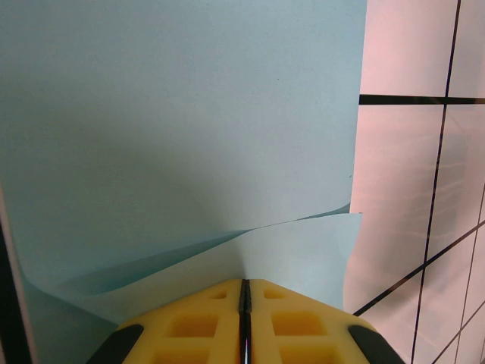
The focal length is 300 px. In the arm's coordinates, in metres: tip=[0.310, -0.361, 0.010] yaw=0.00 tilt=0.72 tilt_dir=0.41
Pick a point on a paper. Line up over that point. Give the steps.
Paper: at (189, 114)
Going straight down, the gripper lands at: (241, 290)
Error right in the image ≈ -0.017 m
Error up in the image ≈ 0.054 m
Image right, in the arm's axes = (cos(yaw), sin(yaw)) = (cos(0.00), sin(0.00)) = (1.000, 0.000)
Image up, in the arm's axes = (-sin(yaw), cos(yaw)) = (0.000, 1.000)
Move = error right * image right + error up * image up = -0.017 * (1.000, 0.000) + 0.054 * (0.000, 1.000) = (-0.017, 0.054) m
New position = tip + move = (0.310, -0.361) + (-0.017, 0.054) = (0.293, -0.307) m
Length of the move = sqrt((-0.017)^2 + 0.054^2) = 0.057 m
Lined up before moving (within 0.02 m)? 0.057 >= 0.02, so no
